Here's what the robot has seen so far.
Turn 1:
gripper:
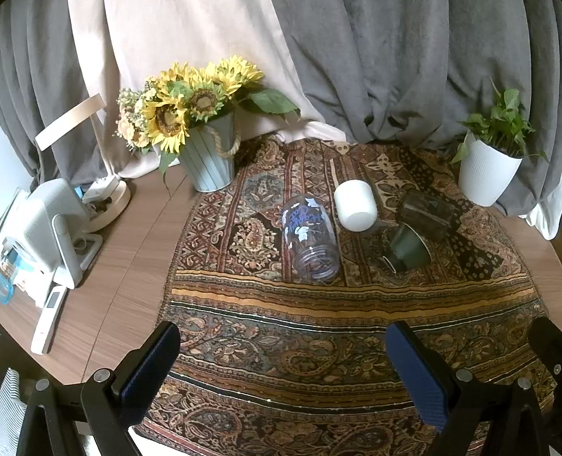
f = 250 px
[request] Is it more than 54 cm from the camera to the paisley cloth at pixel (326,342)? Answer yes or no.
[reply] no
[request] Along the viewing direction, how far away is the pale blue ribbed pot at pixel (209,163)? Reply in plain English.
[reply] Roughly 43.6 cm.
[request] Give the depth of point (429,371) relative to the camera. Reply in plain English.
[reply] Its depth is about 6.1 cm.
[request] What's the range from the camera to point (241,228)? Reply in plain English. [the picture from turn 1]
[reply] Somewhere near 40.2 cm.
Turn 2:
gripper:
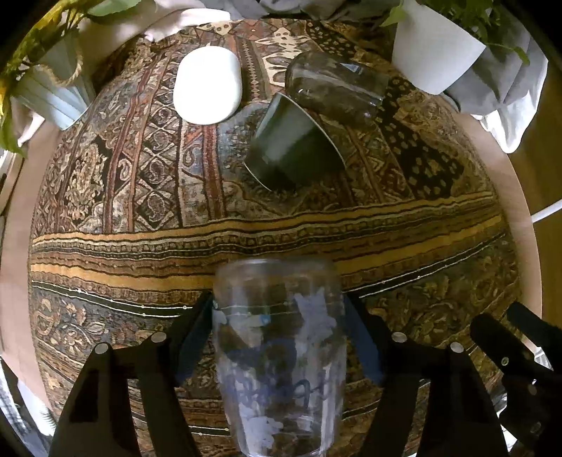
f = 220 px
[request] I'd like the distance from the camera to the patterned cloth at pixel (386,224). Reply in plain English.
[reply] Around 17.4 cm.
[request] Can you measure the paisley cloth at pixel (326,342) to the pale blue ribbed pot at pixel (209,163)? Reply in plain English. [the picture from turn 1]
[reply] Looks like 35.7 cm.
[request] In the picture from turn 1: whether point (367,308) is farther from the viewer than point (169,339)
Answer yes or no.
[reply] yes
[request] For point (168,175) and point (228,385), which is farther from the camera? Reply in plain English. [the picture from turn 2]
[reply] It would be point (168,175).
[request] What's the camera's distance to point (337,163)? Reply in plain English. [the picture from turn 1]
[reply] Approximately 50.4 cm.
